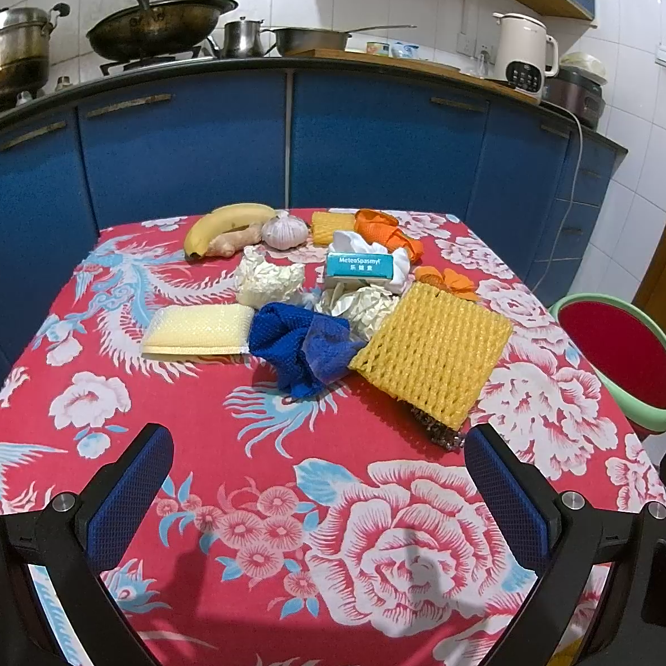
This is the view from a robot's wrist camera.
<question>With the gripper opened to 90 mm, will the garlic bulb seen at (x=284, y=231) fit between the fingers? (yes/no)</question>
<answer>yes</answer>
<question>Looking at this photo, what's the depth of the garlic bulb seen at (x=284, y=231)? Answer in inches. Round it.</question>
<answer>15 in</answer>
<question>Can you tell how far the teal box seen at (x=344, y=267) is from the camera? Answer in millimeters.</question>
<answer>248 mm</answer>
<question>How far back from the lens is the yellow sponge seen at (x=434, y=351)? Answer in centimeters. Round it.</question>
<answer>20 cm</answer>
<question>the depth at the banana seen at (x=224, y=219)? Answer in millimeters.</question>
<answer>414 mm</answer>
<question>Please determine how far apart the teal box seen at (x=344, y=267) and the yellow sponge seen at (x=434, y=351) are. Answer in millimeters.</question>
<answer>89 mm</answer>
